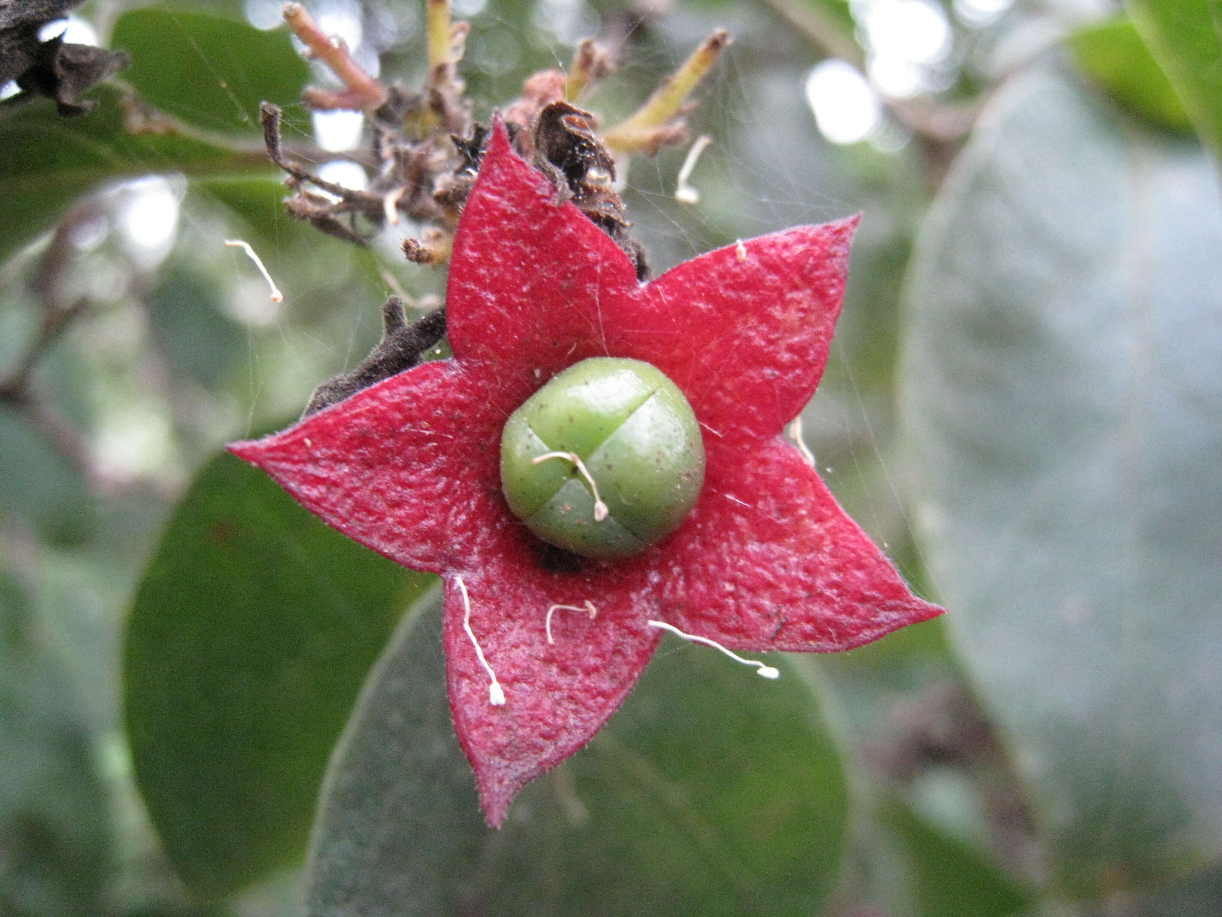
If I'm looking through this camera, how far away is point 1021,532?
9.9 centimeters
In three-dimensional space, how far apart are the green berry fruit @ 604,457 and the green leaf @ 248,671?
3.3 centimeters
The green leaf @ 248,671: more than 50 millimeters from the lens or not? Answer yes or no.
yes
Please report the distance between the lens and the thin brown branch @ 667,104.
7.3 centimeters
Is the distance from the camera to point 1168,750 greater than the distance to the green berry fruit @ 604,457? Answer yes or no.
yes
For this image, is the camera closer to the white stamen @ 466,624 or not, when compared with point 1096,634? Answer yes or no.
yes
